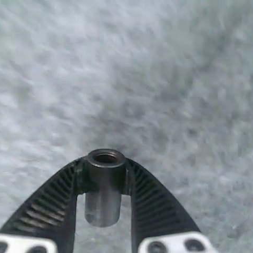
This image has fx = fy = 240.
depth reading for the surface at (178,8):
108mm
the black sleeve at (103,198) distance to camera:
113mm
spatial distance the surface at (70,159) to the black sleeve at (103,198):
31mm
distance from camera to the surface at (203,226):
147mm
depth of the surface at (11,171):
132mm
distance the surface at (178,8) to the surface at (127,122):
58mm
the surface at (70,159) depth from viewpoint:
130mm
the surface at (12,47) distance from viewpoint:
112mm
